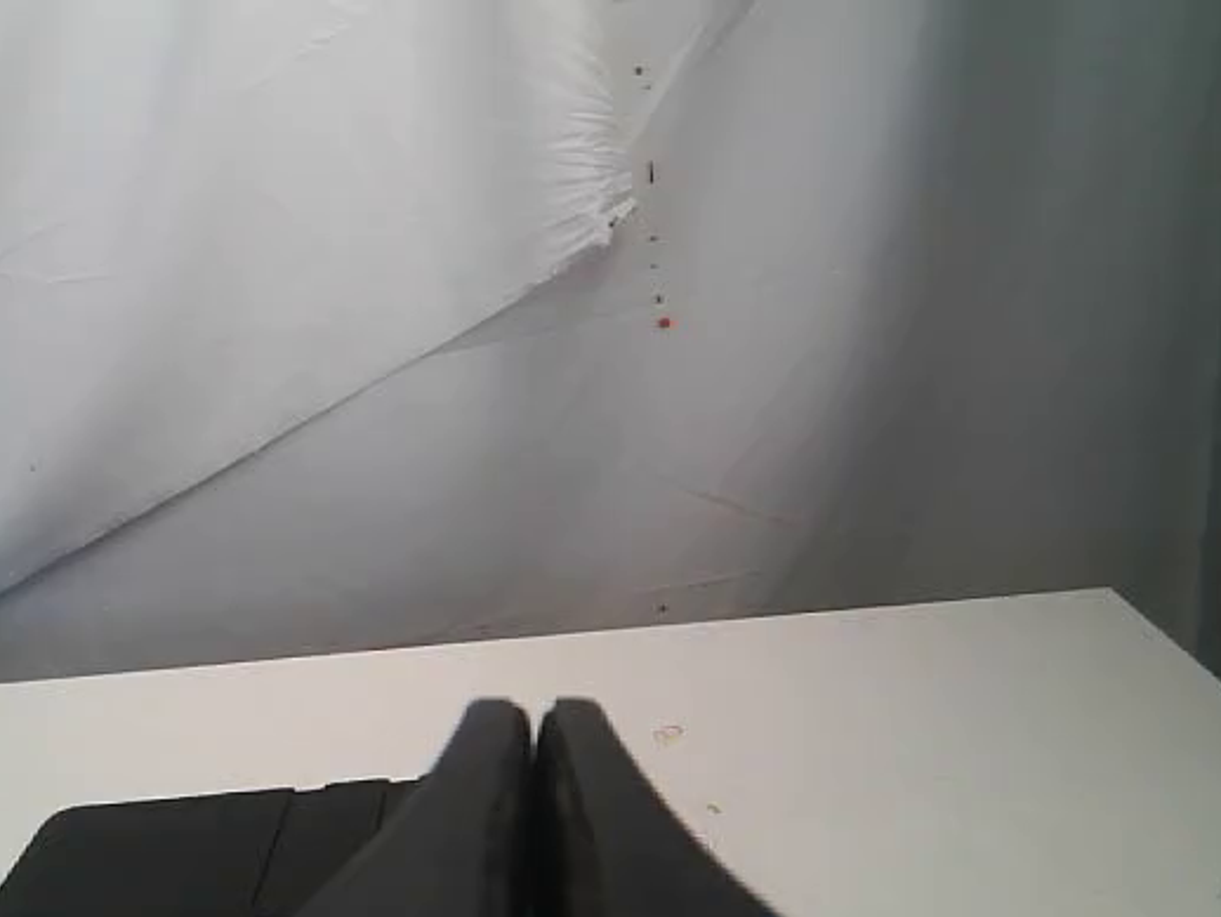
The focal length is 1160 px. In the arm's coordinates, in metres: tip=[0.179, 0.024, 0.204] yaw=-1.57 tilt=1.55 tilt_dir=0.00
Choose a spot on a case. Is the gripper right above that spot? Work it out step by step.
Case: pixel (168, 885)
Spot straight below the gripper: below the image
Error right in the image ≈ -0.144 m
Error up in the image ≈ 0.248 m
Image right, in the arm's axes = (cos(yaw), sin(yaw)) = (cos(-1.57), sin(-1.57)) = (0.001, -1.000)
Image up, in the arm's axes = (-sin(yaw), cos(yaw)) = (1.000, 0.001)
Move = error right * image right + error up * image up = -0.144 * (0.001, -1.000) + 0.248 * (1.000, 0.001) = (0.248, 0.144) m
Target = tip + move = (0.179, 0.024) + (0.248, 0.144) = (0.427, 0.168) m
Distance to move = sqrt(0.248^2 + 0.144^2) = 0.287 m
Lined up (within 0.02 m)? 0.287 >= 0.02, so no
